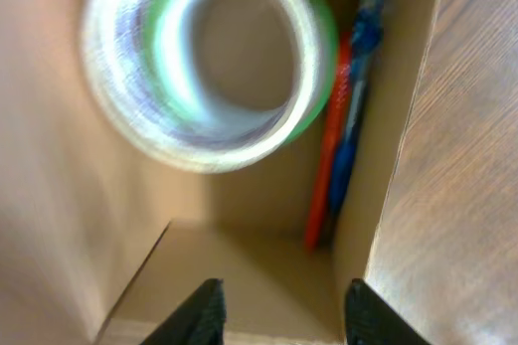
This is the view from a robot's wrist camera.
TCP approach distance the tape roll	92 millimeters
the tape roll side relative to gripper (left/right)	left
Gripper-view vertical move to the tape roll	up
